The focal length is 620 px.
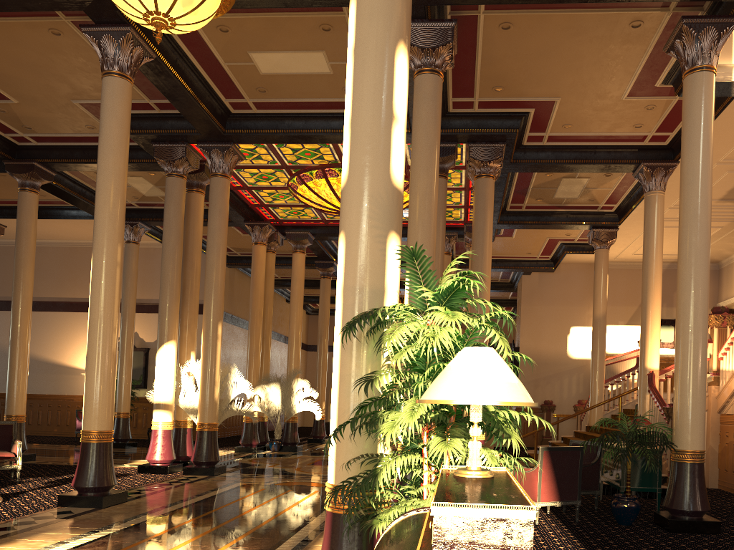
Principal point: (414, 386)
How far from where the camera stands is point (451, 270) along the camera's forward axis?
10.0 feet

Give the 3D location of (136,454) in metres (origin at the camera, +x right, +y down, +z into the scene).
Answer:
(-6.49, 1.60, 14.53)

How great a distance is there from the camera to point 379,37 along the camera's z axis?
335 centimetres

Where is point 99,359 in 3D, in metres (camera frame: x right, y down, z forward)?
(-3.89, -0.32, 7.66)

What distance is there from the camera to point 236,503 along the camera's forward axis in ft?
26.7

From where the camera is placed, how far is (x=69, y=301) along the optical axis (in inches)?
788

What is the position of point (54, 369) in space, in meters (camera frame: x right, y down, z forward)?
(-11.62, -0.54, 20.02)

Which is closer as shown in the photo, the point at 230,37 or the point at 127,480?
the point at 230,37

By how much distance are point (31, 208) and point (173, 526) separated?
30.2 ft

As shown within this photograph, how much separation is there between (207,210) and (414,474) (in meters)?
14.9

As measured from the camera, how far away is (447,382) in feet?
6.71

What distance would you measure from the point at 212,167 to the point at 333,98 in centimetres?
271

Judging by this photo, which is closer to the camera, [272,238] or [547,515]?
[547,515]

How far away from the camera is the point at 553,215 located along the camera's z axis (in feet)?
50.5

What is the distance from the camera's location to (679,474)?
23.5 feet

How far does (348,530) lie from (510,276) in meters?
21.0

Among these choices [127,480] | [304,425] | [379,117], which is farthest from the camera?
[304,425]

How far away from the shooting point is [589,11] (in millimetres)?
7562

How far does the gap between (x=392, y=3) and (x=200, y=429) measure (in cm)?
895

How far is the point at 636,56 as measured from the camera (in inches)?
336

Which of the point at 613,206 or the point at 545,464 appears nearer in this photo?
the point at 545,464

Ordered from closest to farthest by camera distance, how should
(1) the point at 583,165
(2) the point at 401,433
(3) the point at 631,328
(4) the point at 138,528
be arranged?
1. (2) the point at 401,433
2. (4) the point at 138,528
3. (1) the point at 583,165
4. (3) the point at 631,328

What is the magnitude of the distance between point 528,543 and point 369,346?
199cm
